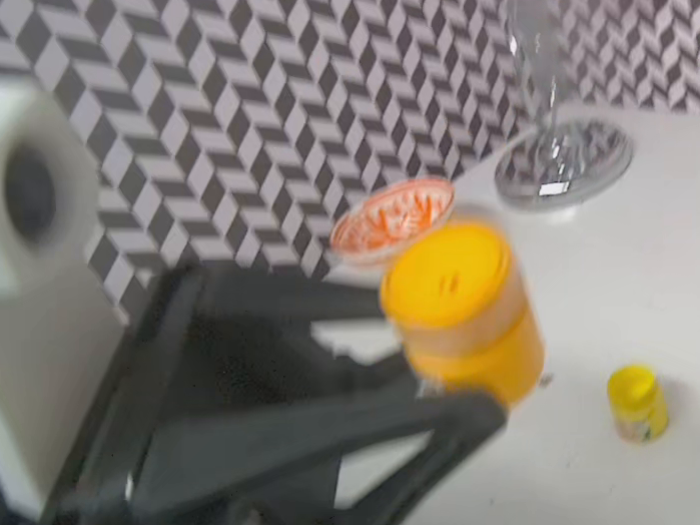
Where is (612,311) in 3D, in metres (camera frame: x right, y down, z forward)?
(0.192, 0.035, 0.467)

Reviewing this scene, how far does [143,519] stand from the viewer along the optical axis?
17.2 cm

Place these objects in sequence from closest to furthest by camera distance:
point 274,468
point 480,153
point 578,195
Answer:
point 274,468 → point 578,195 → point 480,153

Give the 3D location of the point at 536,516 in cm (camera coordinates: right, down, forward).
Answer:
(10.2, 13.3, 36.1)

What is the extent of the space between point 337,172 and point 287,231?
3.08 inches

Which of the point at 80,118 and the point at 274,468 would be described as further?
the point at 80,118

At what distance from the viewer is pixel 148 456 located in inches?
6.94

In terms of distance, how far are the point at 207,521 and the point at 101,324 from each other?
0.195 ft

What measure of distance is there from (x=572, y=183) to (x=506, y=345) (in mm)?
511

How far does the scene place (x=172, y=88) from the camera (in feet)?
2.197

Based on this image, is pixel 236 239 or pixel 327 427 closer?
pixel 327 427

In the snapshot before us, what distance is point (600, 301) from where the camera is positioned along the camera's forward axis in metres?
0.485

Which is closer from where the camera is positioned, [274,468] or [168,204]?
[274,468]

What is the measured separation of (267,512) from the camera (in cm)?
18.5

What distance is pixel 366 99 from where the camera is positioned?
29.92 inches

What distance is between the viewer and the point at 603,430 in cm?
38.3

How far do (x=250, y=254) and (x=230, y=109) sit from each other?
0.131m

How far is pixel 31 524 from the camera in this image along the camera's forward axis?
0.604 ft

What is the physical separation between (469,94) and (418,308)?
0.710m

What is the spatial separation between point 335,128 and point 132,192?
0.649 feet

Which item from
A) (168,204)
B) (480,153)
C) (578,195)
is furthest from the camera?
(480,153)

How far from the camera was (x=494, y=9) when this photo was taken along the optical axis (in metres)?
0.823

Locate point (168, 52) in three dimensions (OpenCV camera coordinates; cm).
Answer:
(-14.1, -16.8, 66.2)
